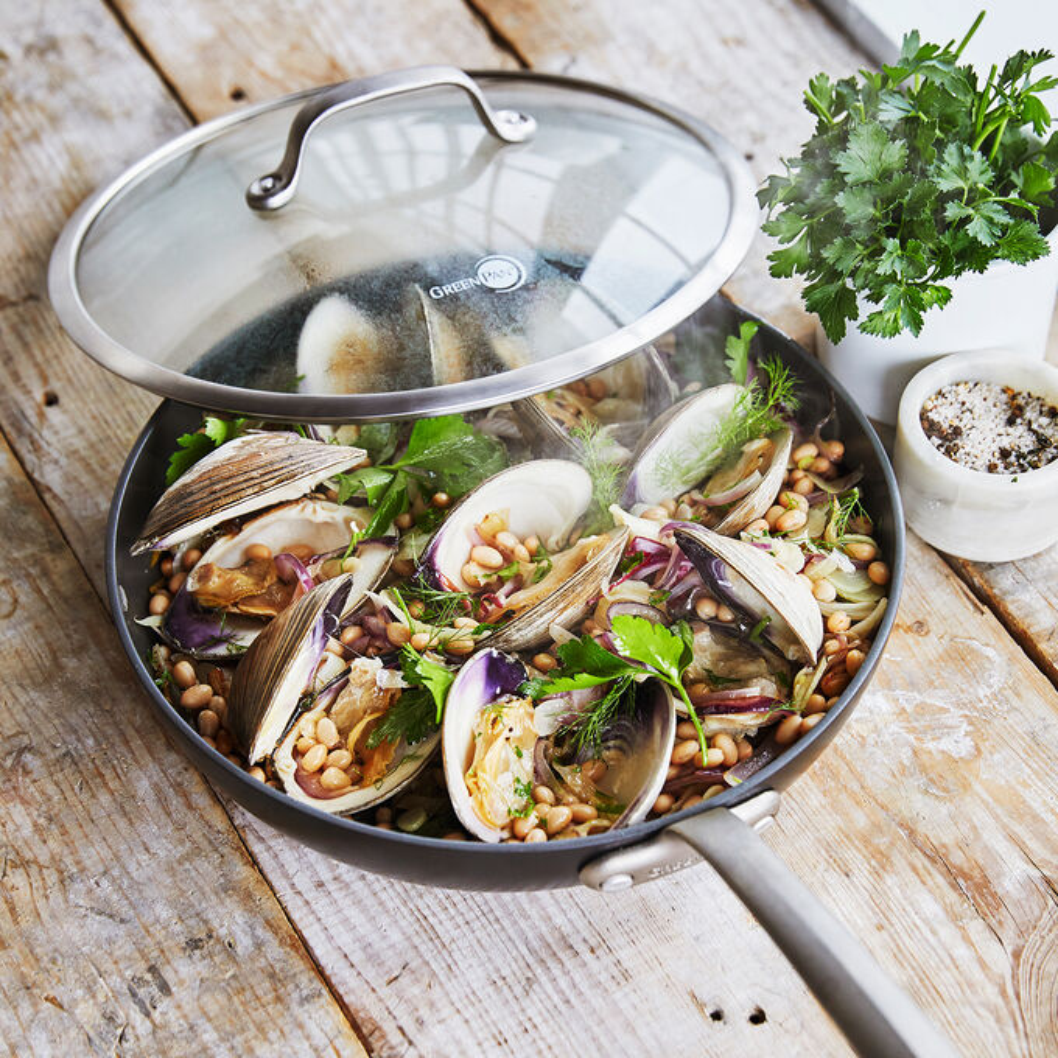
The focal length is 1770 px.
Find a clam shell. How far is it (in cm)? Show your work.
Position in the image: (241, 484)
Opposite edges: (133, 546), (363, 450)
Size in pixels = √((363 - 133)² + (546 - 450)²) = 249 px
Actual size ≈ 9.6 cm
Distance = focal length × actual size / size in pixels = 1770 × 9.6 / 249 = 68.2 cm
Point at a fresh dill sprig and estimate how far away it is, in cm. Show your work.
Position in the image: (735, 427)
Opposite edges: (668, 486), (792, 375)
Size in pixels = √((792 - 668)² + (486 - 375)²) = 166 px
Actual size ≈ 6.8 cm
Distance = focal length × actual size / size in pixels = 1770 × 6.8 / 166 = 72.5 cm
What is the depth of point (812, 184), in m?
0.692
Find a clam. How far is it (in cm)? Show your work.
Position in the image: (316, 696)
Opposite edges: (279, 618), (366, 805)
Size in pixels = √((366 - 279)² + (805 - 618)²) = 206 px
Actual size ≈ 7.6 cm
Distance = focal length × actual size / size in pixels = 1770 × 7.6 / 206 = 65.3 cm
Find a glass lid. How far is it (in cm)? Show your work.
Position in the image: (403, 248)
Opposite edges: (55, 291), (752, 198)
Size in pixels = √((752 - 55)² + (291 - 198)²) = 703 px
Actual size ≈ 27.1 cm
Distance = focal length × actual size / size in pixels = 1770 × 27.1 / 703 = 68.2 cm
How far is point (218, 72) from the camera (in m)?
0.934
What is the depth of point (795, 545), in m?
0.683
